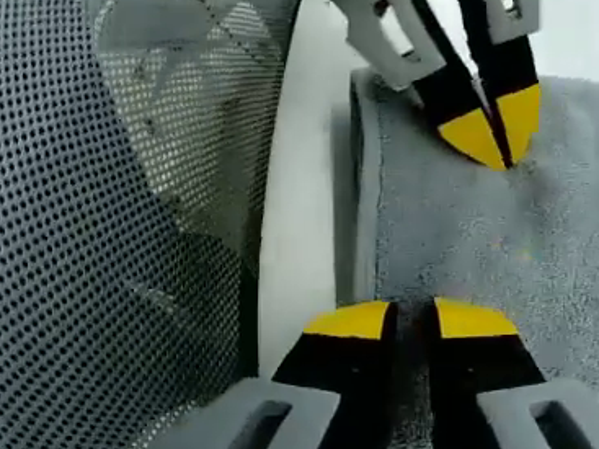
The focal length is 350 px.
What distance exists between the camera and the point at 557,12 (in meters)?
0.197

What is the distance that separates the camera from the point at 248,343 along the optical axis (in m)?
0.154

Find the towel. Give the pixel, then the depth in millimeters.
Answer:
(593, 208), 127 millimeters

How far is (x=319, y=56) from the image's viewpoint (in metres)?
0.197

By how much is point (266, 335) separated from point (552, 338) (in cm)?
11.8

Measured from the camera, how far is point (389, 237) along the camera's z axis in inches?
5.73

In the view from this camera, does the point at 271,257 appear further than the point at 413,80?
Yes

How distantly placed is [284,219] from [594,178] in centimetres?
16.2

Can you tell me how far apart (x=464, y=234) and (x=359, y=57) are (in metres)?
0.126

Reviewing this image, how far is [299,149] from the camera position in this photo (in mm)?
172

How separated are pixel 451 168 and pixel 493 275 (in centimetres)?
5.4

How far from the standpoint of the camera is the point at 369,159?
15.2 cm

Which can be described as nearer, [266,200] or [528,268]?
[528,268]

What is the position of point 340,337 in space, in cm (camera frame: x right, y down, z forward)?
(0.9, 3.0, 8.9)

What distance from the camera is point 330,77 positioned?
0.188 metres

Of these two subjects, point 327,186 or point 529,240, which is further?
point 327,186

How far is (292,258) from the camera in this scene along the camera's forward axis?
0.151m

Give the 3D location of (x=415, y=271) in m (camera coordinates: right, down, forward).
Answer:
(0.047, 0.021, 0.138)
